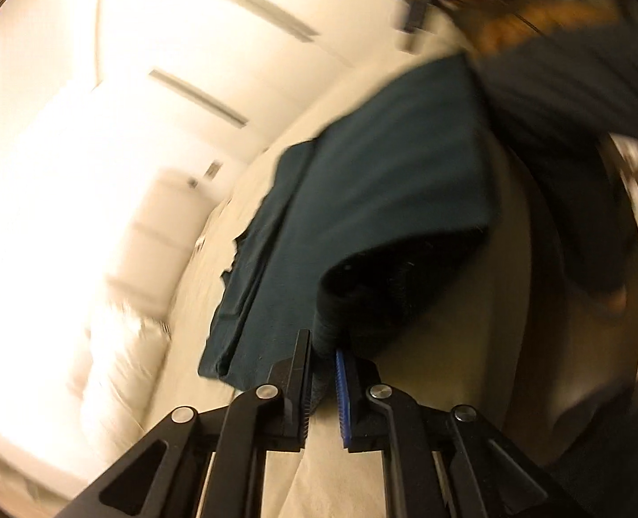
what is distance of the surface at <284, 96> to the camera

5.1 ft

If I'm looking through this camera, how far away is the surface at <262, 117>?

5.8 ft

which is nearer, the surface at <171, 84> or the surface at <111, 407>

the surface at <111, 407>

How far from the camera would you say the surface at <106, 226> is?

5.5 ft

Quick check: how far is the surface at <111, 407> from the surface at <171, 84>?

7.2 ft

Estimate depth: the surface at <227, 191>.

7.4 ft

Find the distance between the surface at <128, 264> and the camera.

5.3 ft

